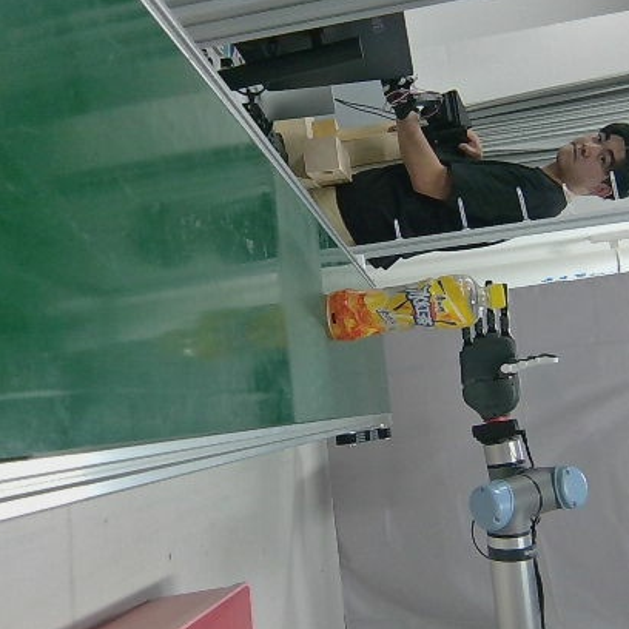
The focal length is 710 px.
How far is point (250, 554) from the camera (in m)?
1.08
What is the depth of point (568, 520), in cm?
162.4
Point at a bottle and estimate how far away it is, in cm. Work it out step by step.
Position in the image: (366, 318)
Edge pixels: (414, 283), (419, 326)
Span in the image = √((419 − 414)² + (326 − 283)²) = 43 px
Actual span ≈ 6.0 cm
Depth = focal length × actual span / span in the image = 710 × 6.0 / 43 = 99.1 cm
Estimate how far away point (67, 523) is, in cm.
62.4
